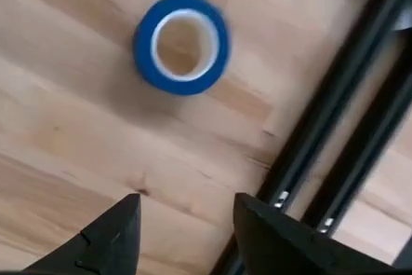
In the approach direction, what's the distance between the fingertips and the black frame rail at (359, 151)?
13.5 cm in the pointing direction.
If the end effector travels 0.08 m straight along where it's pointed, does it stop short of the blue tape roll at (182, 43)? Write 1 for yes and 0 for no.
1
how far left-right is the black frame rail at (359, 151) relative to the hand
It's 15.1 cm right.
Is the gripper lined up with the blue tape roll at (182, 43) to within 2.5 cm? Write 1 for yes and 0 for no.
0
